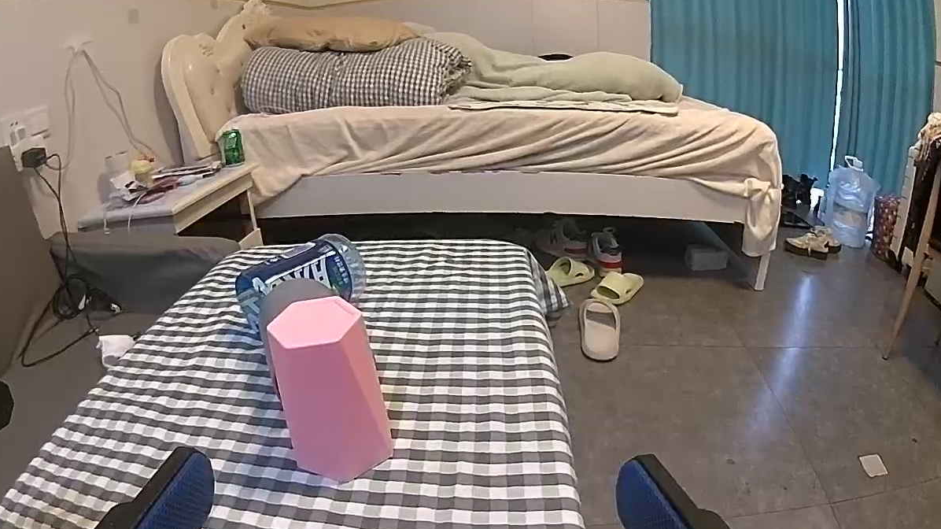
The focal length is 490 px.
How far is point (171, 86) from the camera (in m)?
1.401
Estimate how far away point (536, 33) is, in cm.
251.3
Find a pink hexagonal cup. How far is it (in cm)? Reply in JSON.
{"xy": [319, 343], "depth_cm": 24.4}
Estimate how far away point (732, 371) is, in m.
1.106
